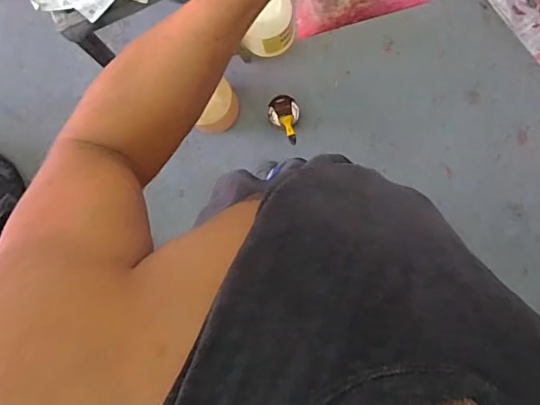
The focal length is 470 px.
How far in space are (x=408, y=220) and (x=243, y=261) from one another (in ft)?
0.629

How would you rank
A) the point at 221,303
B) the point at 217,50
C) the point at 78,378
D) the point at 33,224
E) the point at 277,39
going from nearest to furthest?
the point at 78,378, the point at 221,303, the point at 33,224, the point at 217,50, the point at 277,39

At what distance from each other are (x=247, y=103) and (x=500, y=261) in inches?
36.24

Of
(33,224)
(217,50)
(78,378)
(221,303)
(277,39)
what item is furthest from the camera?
(277,39)

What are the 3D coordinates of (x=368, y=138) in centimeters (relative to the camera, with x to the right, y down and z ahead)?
(31.1, -20.5, 143.9)

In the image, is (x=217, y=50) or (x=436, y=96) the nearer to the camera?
(x=217, y=50)

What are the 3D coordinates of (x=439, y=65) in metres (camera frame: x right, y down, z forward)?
(0.543, -0.439, 1.418)

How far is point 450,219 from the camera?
56.60 inches

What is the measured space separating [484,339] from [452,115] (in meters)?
1.294

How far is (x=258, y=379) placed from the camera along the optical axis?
0.205 meters

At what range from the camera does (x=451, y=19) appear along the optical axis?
55.81 inches

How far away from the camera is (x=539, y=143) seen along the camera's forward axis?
142.5 centimetres

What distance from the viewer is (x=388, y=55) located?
1382 millimetres

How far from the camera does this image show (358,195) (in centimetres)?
41.0

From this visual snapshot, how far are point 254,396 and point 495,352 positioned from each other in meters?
0.130

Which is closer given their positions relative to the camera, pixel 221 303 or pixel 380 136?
pixel 221 303

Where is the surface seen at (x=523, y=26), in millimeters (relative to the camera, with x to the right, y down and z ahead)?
(824, -571, 1413)

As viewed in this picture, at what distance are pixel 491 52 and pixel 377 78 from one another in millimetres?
387

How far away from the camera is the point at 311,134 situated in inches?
56.34

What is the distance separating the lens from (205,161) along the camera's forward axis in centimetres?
145.5

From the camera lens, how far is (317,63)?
4.511 feet

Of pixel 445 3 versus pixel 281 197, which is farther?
pixel 445 3

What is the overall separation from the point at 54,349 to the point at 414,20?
4.680 feet
